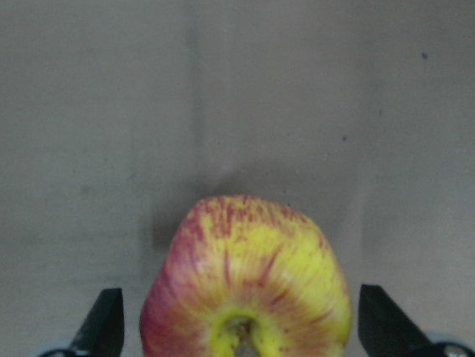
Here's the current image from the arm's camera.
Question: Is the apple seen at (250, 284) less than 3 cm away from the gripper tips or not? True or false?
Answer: False.

